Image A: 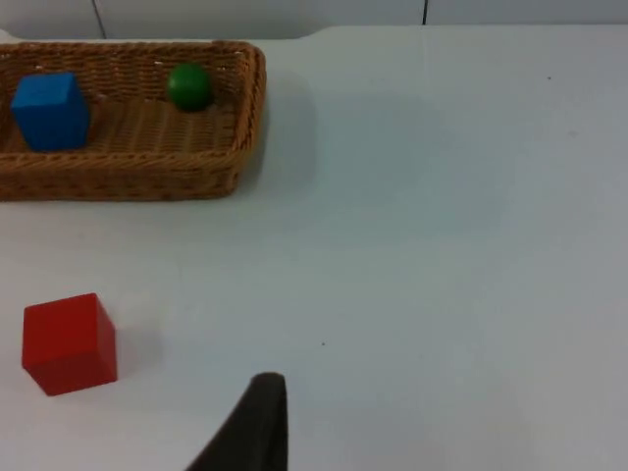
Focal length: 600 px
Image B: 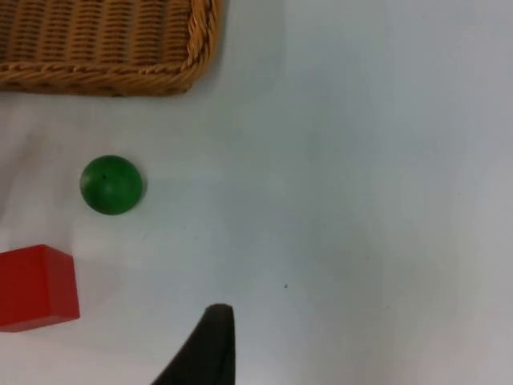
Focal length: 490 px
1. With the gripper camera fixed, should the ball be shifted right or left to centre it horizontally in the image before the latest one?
Right.
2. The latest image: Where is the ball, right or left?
Left.
